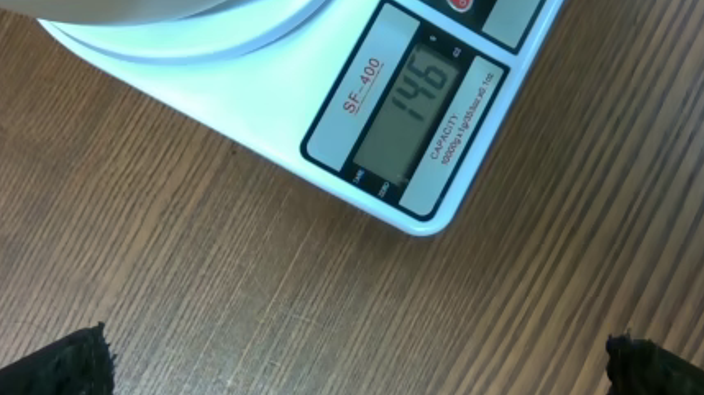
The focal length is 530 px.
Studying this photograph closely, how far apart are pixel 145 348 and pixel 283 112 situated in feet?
0.360

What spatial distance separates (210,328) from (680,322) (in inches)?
7.44

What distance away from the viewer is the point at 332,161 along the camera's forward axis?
0.643 ft

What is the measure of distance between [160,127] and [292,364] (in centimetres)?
11.1

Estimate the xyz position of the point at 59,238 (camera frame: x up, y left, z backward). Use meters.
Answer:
(-0.016, 0.118, -0.221)

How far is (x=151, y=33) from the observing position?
186mm

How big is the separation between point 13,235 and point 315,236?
12.3cm

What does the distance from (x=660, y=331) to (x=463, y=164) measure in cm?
10.7

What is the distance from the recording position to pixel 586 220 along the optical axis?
21.4 cm

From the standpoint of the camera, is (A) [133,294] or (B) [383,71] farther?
(A) [133,294]

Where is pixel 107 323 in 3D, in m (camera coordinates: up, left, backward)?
(-0.050, 0.097, -0.218)

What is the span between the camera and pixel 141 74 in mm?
198

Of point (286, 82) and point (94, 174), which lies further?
point (94, 174)

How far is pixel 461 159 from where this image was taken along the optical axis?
199 millimetres

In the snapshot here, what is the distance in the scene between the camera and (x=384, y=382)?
214 mm

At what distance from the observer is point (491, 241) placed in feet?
0.705

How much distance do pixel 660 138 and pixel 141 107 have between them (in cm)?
21.5

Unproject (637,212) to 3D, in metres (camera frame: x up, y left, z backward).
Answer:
(-0.006, -0.117, -0.213)

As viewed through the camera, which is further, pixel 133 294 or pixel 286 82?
pixel 133 294

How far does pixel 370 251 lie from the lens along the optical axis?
216 mm

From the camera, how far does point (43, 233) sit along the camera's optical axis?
0.221m
